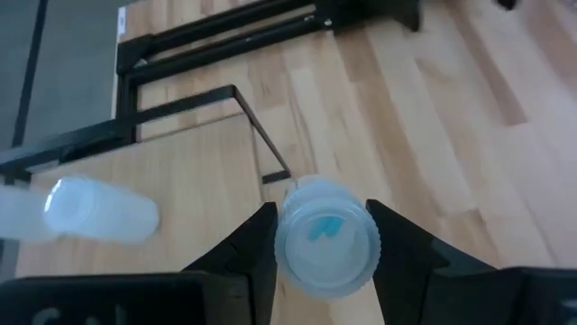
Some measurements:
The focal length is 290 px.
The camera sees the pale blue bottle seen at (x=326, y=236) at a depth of 84 millimeters.
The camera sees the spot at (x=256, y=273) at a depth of 68 millimeters.
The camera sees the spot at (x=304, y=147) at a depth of 355 millimeters.
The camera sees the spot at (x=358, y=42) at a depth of 389 millimeters.
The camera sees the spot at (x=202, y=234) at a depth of 187 millimeters.
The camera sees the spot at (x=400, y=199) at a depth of 313 millimeters.
